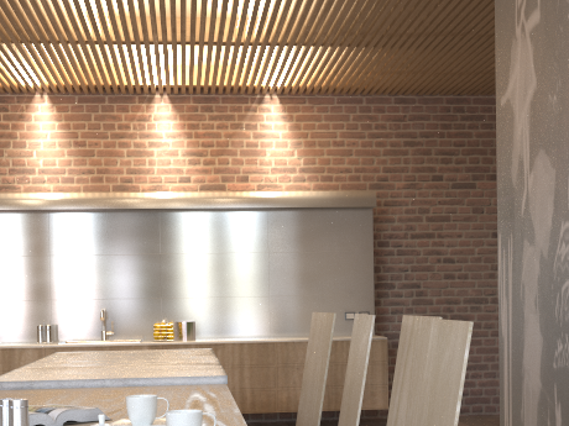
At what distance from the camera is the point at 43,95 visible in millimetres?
10728

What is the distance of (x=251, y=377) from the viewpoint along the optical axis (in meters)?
9.63

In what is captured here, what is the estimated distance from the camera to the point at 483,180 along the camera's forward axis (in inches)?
436

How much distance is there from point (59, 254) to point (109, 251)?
0.46 metres

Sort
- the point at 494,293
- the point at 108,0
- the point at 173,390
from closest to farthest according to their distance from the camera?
the point at 173,390, the point at 108,0, the point at 494,293

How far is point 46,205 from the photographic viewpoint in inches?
394

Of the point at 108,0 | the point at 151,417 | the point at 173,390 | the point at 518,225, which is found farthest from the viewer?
the point at 108,0

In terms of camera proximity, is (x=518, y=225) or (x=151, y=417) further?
(x=518, y=225)

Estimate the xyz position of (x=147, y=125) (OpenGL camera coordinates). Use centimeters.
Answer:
(-133, 84, -1080)

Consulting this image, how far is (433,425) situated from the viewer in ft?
8.04

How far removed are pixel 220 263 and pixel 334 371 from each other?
155 centimetres

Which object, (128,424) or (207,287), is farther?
(207,287)

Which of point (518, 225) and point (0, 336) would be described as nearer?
point (518, 225)

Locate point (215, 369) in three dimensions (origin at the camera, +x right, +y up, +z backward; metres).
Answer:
(-0.32, -0.73, -4.98)

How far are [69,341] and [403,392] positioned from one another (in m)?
7.42

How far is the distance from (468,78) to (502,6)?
4.84 meters

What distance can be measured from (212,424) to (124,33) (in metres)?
5.74

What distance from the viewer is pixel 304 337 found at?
32.9ft

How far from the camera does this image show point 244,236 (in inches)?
408

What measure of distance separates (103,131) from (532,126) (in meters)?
6.45

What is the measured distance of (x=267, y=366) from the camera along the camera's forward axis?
964 cm

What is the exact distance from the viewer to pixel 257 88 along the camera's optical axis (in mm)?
10612

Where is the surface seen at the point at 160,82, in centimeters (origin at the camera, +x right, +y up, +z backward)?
(-114, 119, -1026)
